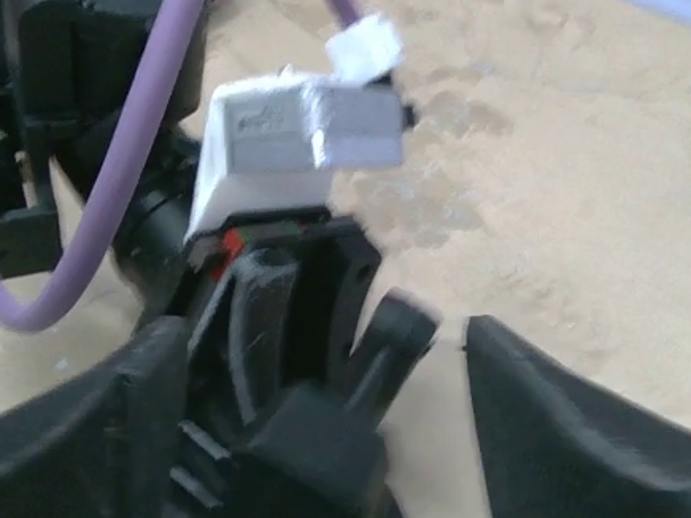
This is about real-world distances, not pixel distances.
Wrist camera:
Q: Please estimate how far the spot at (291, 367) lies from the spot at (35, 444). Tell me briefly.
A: roughly 7.3 inches
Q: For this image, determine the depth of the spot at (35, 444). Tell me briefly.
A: Around 3.1 inches.
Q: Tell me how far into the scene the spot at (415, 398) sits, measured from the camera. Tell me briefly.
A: About 13.7 inches.
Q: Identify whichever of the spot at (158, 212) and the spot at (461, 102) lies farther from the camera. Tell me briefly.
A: the spot at (461, 102)
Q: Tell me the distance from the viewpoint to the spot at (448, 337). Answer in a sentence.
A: I'd say 14.5 inches.
